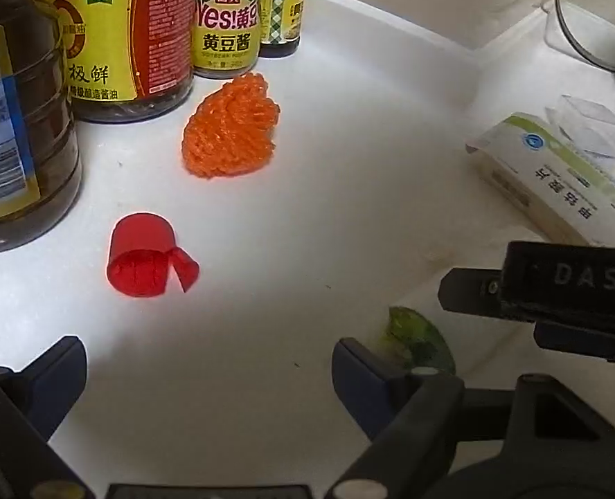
Pixel x=208, y=370 sits two hundred twenty-five millimetres from the camera.
Seen from the camera, pixel x=268, y=196 lies further off than pixel x=129, y=286 by about seventy-five millimetres.
Pixel x=386, y=152 and the red cap at x=147, y=264 are two hundred four millimetres apart.
Looking through the camera, pixel x=386, y=152 is about three hundred seventy-one millimetres away.
Pixel x=268, y=196 lies at a distance from pixel x=609, y=365 of about two hundred thirty-seven millimetres.
Along the camera's viewing axis, the red cap at x=147, y=264 is two hundred forty-one millimetres out.
